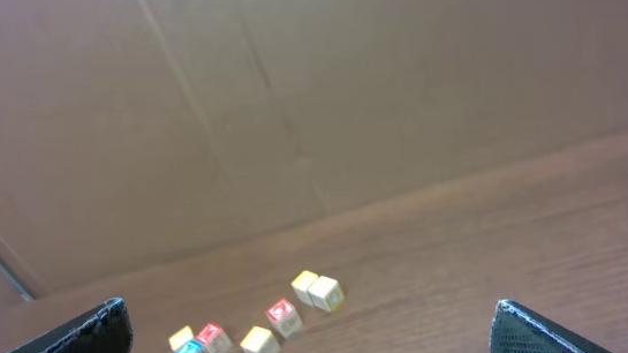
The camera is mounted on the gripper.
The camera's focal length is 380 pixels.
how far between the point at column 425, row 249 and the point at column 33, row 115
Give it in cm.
Around 74.9 cm.
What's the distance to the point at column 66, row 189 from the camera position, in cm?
It's roughly 77.7 cm from the lens.
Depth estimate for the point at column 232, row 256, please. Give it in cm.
Somewhere near 72.1 cm.
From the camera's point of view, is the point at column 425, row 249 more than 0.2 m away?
Yes
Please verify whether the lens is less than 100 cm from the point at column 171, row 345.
Yes
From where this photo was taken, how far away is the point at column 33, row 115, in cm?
Depth: 70.5 cm.
